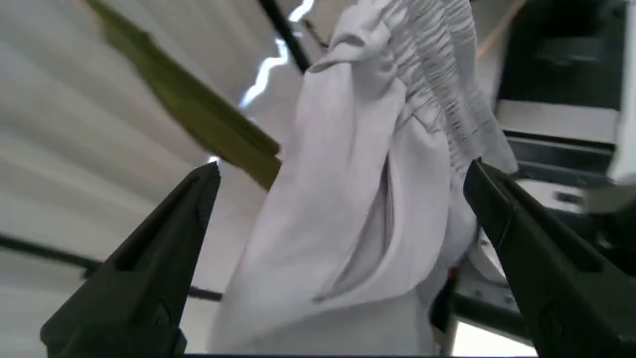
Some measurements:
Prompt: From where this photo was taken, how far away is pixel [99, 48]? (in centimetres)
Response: Approximately 113 cm.

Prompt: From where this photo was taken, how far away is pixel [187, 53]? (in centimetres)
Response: Approximately 143 cm.

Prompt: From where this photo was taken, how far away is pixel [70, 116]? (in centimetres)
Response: Approximately 110 cm.

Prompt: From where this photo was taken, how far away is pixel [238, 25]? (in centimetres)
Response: Approximately 164 cm.

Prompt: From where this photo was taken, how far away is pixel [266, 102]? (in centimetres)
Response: Approximately 176 cm.

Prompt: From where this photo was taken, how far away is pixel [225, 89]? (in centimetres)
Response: Approximately 164 cm.

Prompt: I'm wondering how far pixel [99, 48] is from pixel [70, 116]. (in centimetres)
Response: Approximately 26 cm.

